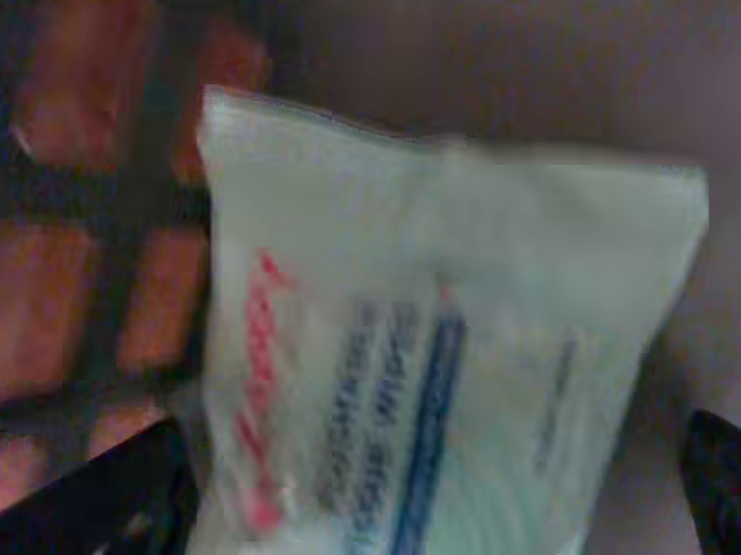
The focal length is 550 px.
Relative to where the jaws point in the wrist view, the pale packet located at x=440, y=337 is 25 millimeters up.
